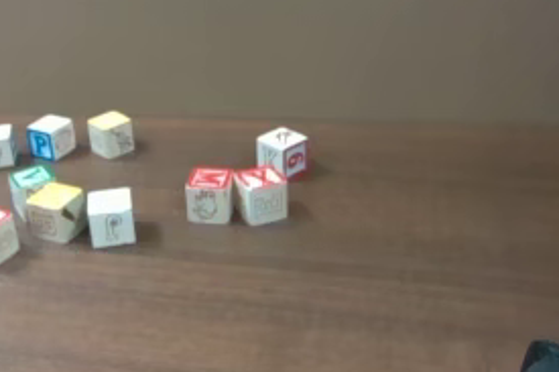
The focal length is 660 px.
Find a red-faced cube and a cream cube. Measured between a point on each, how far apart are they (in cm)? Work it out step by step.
Red-faced cube: pixel (212, 179), depth ≈ 47.6 cm
Cream cube: pixel (112, 230), depth ≈ 45.6 cm
Gap in the image plane ≈ 7.7 cm
Depth gap = 47.6 - 45.6 = 2.0 cm
Straight-line distance = √(gap in the image plane² + depth gap²) = √(7.7² + 2.0²) = 8.0 cm
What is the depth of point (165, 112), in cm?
66.6
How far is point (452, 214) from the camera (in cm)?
46.6
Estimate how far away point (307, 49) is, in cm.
60.7
